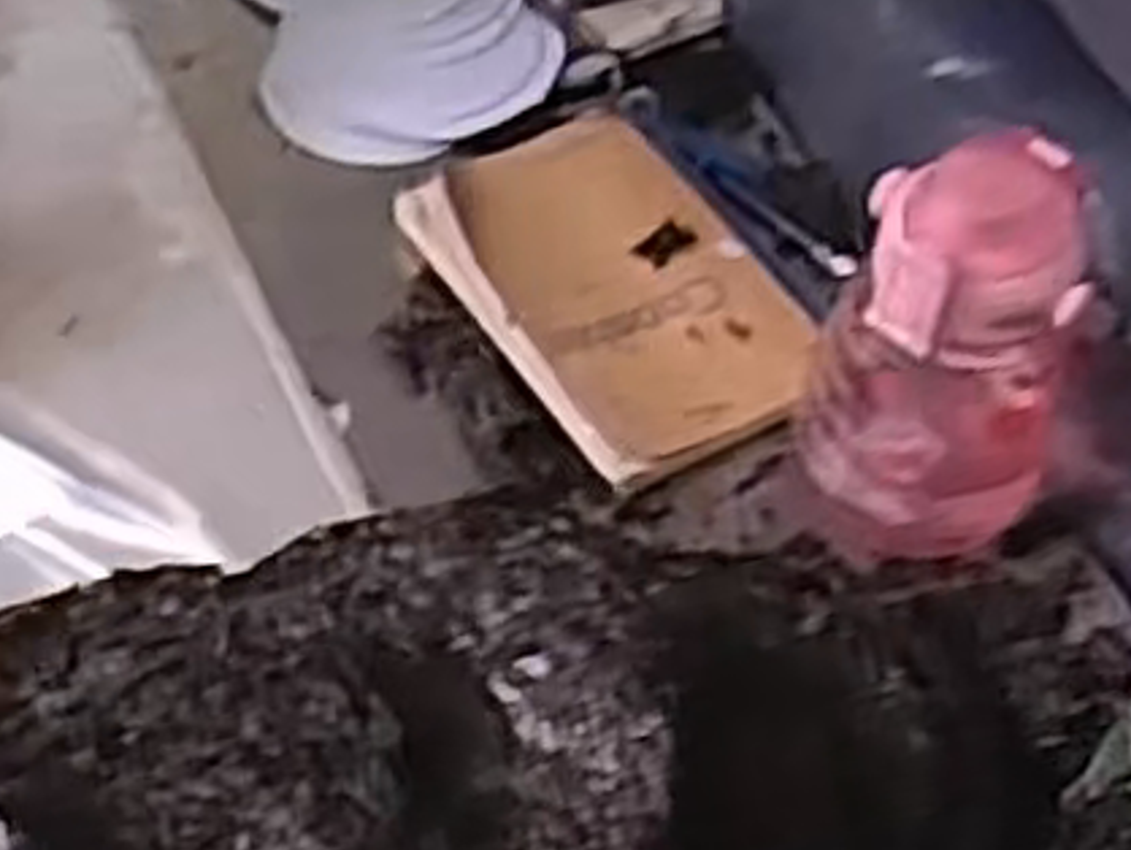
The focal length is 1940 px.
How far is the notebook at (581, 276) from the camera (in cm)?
96.2
